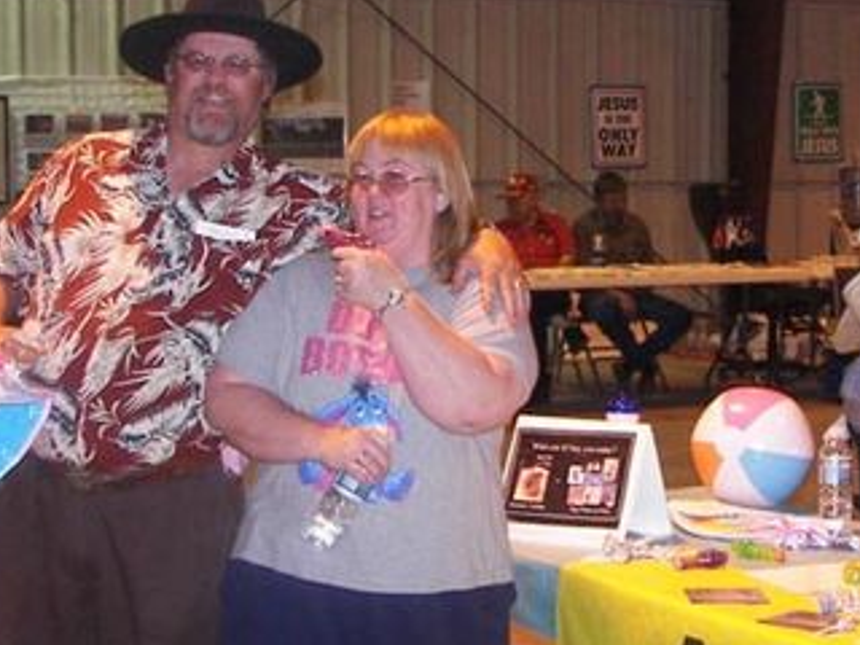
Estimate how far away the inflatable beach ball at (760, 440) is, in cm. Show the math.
Endpoints: (690, 447), (815, 448)
Actual span ≈ 24.3 cm
Span in pixels = √((815 − 690)² + (448 − 447)²) = 125 px
Focal length ≈ 2190 px
Distance from the camera = focal length × actual span / span in pixels = 2190 × 24.3 / 125 = 425.7 cm
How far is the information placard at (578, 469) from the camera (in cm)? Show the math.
Endpoints: (503, 481), (664, 481)
Actual span ≈ 29.2 cm
Span in pixels = 664 − 503 = 161 px
Distance from the camera = focal length × actual span / span in pixels = 2190 × 29.2 / 161 = 397.2 cm
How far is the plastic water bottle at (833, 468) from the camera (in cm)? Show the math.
Endpoints: (841, 414), (840, 521)
Actual span ≈ 20.0 cm
Span in pixels = √((841 − 840)² + (521 − 414)²) = 107 px
Distance from the camera = focal length × actual span / span in pixels = 2190 × 20.0 / 107 = 409.3 cm
